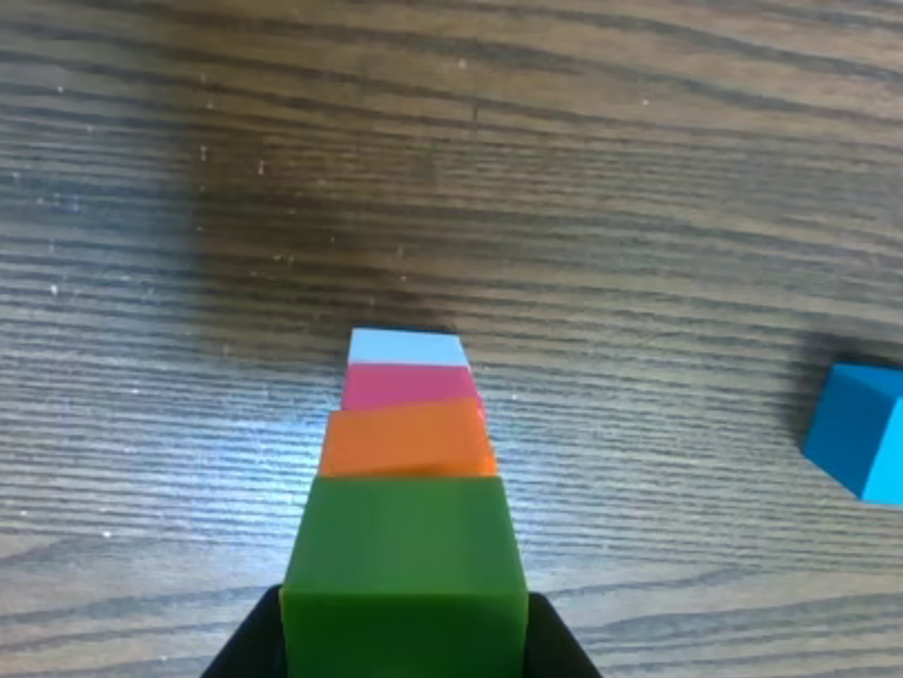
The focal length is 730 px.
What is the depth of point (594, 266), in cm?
17.4
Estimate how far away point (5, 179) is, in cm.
16.3
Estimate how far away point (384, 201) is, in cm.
16.7
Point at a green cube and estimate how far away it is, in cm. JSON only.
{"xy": [402, 589], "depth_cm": 7.9}
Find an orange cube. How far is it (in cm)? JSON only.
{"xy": [413, 438], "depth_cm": 11.5}
